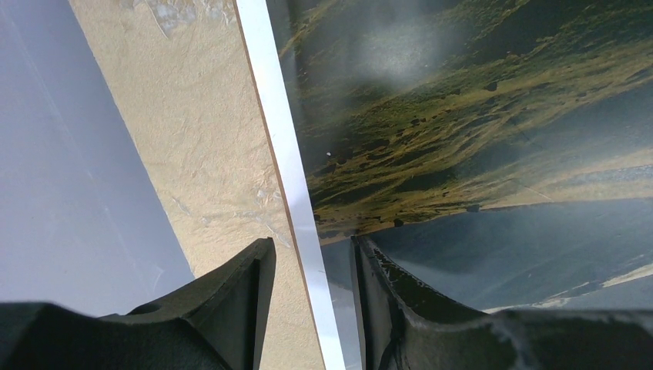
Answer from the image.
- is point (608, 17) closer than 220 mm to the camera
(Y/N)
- Y.
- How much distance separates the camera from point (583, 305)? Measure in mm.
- 129 mm.
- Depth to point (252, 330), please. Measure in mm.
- 105 mm.
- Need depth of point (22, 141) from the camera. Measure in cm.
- 18 cm.
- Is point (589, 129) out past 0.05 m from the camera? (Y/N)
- Y.
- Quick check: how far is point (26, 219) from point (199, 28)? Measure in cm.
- 14 cm.
